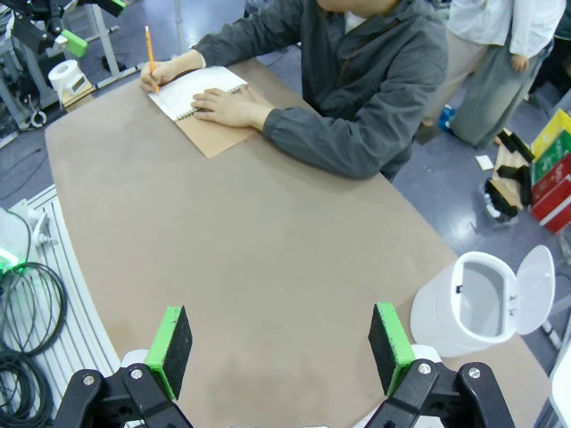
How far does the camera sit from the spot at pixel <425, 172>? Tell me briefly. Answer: Roughly 186.2 centimetres from the viewpoint.
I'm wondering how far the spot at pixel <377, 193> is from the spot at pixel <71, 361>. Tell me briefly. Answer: Best guess: 73.5 centimetres.
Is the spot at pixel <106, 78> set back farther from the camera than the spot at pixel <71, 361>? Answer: Yes
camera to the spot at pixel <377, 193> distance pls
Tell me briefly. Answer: 62.4 centimetres from the camera.
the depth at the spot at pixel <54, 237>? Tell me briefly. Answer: That's 67.4 centimetres.
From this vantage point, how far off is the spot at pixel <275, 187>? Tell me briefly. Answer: I'd say 61.0 centimetres.
